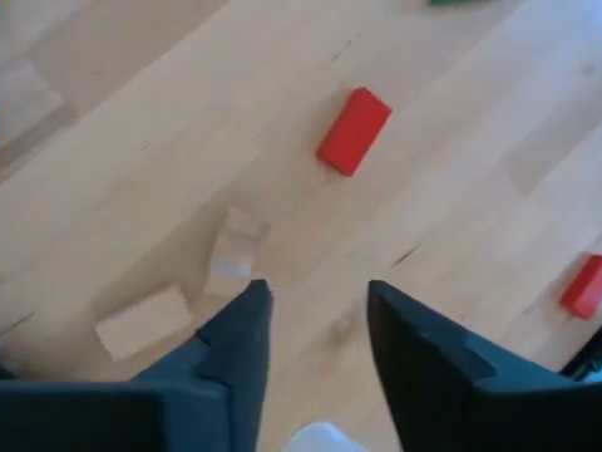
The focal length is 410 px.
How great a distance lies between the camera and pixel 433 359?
7.1 cm

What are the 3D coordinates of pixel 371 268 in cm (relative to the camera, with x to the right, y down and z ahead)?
(5.9, 3.6, 34.8)

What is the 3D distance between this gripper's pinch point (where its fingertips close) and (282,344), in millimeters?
232

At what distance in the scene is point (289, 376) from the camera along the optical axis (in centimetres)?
33.4

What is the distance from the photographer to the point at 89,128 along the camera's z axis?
254 millimetres

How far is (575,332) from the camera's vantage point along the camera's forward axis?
0.457 metres

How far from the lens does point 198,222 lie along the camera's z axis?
28.9 centimetres

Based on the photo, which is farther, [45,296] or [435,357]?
[45,296]

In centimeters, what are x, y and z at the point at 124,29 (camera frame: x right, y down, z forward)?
(-11.3, -12.6, 25.3)

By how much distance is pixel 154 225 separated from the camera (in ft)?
0.911

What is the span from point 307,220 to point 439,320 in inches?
9.48

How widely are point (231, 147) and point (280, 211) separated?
0.060 meters

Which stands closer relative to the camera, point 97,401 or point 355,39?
point 97,401

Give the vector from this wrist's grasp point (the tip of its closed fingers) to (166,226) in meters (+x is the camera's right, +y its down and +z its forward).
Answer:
(-0.098, -0.020, 0.171)

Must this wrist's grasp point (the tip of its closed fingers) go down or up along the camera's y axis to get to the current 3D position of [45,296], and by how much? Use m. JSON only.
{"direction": "down", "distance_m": 0.027}

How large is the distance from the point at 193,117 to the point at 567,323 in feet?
1.436

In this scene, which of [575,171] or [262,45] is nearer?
[262,45]

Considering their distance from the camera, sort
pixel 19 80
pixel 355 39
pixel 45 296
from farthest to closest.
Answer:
pixel 355 39 > pixel 45 296 > pixel 19 80

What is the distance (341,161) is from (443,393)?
25.5cm

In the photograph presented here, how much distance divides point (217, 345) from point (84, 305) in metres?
0.243

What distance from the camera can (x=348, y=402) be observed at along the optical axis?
361 millimetres

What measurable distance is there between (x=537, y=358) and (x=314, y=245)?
0.294 m

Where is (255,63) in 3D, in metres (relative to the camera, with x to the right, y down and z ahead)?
(-0.033, -0.115, 0.287)

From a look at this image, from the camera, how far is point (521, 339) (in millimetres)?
428

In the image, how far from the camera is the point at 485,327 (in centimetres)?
40.7

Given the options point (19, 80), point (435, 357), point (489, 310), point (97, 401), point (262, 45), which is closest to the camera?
point (97, 401)

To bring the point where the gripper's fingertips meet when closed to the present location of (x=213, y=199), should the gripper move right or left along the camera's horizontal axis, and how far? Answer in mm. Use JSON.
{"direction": "left", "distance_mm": 66}
